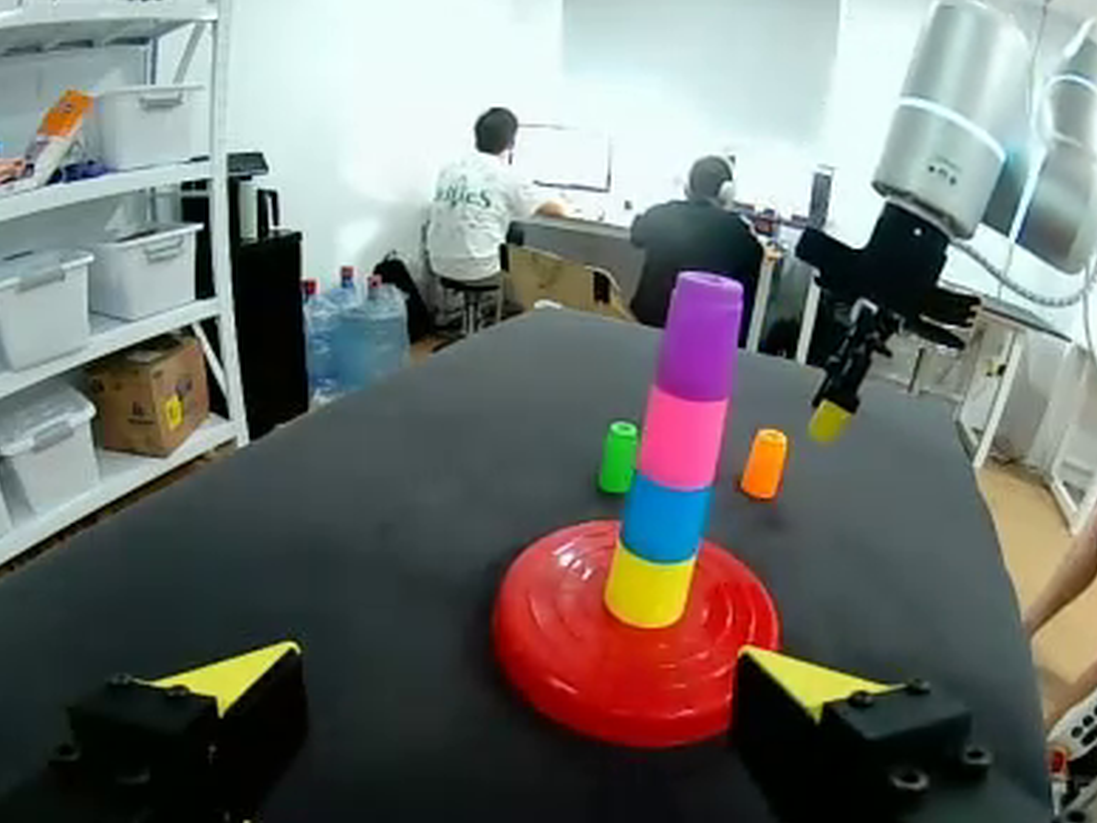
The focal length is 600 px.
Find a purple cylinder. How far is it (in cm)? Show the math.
Position in the image: (699, 352)
Edge pixels: (690, 401), (711, 275)
Size in pixels = √((711 - 690)² + (401 - 275)²) = 128 px
Actual size ≈ 5.6 cm
Distance = focal length × actual size / size in pixels = 600 × 5.6 / 128 = 26.2 cm
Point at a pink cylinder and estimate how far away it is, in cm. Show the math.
Position in the image: (679, 439)
Edge pixels: (642, 433), (720, 446)
Size in pixels = √((720 - 642)² + (446 - 433)²) = 79 px
Actual size ≈ 3.7 cm
Distance = focal length × actual size / size in pixels = 600 × 3.7 / 79 = 28.1 cm
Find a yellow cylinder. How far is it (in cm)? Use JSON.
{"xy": [648, 592], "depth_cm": 30.6}
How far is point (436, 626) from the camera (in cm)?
34.0
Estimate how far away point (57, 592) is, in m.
0.306
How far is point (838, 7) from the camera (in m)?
2.174
